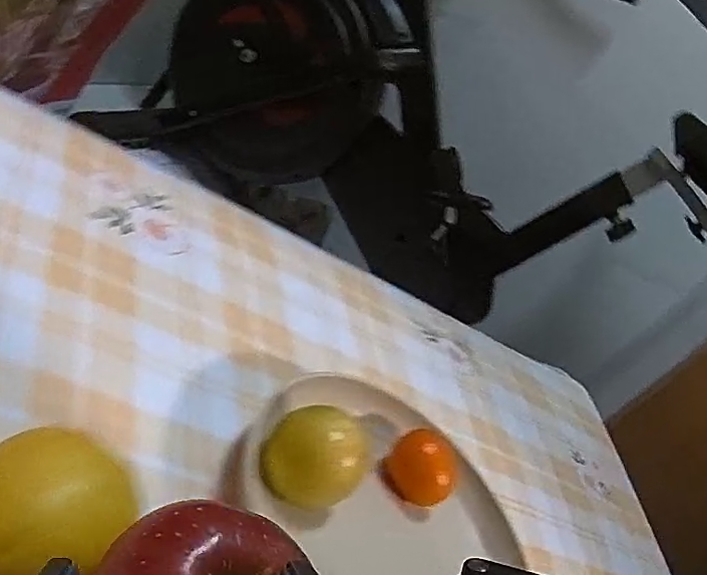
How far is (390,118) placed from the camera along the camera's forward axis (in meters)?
1.433

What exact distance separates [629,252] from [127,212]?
1289 mm

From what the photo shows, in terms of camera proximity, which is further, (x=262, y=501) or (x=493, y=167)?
(x=493, y=167)

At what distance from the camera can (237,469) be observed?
33.1 centimetres

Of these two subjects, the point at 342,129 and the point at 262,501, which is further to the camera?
the point at 342,129

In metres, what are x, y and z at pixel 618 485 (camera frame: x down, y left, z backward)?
(0.175, -0.260, -0.670)

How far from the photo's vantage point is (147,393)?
0.323m

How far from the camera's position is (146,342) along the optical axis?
13.66 inches

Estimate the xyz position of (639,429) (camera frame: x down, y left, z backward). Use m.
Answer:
(0.180, -0.405, -0.979)

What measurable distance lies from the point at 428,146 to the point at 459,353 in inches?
31.62

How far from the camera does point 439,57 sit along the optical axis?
1583mm

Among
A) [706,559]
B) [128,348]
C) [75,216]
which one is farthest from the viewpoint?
[706,559]

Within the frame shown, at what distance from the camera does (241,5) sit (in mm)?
1420

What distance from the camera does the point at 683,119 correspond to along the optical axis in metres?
1.170

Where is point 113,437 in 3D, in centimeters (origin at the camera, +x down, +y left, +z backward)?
(6.1, 9.8, -29.3)

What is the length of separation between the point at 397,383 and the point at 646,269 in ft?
3.792

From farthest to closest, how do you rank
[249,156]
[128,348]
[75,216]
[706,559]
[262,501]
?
1. [249,156]
2. [706,559]
3. [75,216]
4. [128,348]
5. [262,501]

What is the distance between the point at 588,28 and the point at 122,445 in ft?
4.712

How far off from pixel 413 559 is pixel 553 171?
1.278 meters

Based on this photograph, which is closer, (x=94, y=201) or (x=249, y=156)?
(x=94, y=201)

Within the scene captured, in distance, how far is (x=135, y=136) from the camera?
1466 millimetres

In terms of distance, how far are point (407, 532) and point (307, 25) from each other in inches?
46.15

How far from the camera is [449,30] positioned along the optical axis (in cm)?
156.7
